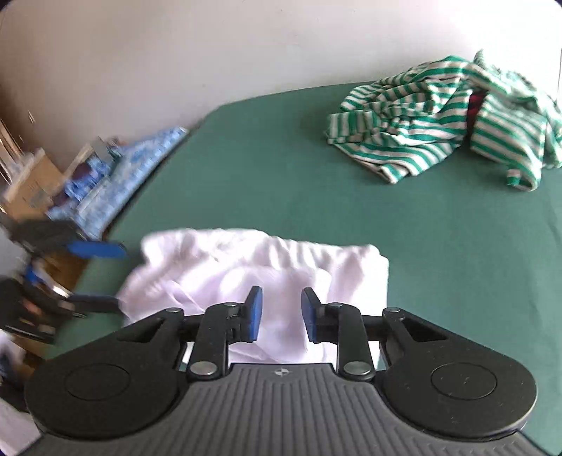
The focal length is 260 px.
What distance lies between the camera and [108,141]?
972mm

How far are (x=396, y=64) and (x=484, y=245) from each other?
0.486 metres

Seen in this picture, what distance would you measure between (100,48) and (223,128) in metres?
0.653

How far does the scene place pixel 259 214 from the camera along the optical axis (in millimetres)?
340

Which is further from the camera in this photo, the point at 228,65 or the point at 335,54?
the point at 228,65

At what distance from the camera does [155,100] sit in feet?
2.472

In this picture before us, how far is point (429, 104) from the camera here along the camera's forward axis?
28.9cm

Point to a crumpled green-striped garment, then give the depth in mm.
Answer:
(443, 119), 290 mm

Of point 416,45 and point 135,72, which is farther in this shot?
point 135,72

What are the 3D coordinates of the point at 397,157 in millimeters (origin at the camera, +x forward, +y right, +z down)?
(305, 153, -89)

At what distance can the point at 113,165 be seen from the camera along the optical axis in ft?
2.504

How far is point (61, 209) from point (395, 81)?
3.463ft

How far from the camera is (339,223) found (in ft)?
0.947

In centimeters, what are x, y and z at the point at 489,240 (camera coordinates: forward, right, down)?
(20.3, 21.5, 1.4)

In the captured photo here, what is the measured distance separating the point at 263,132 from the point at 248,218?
0.244 metres

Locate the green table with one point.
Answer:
(281, 168)

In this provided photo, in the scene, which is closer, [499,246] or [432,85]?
[499,246]

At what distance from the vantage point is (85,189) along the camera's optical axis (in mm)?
713

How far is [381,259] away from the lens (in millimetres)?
203
